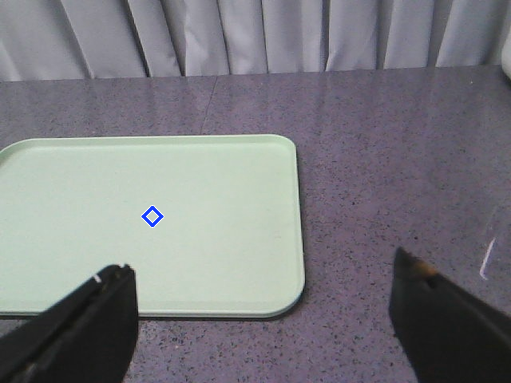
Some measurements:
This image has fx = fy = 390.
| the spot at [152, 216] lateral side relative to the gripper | left |
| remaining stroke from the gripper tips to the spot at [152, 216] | 26.6 centimetres |
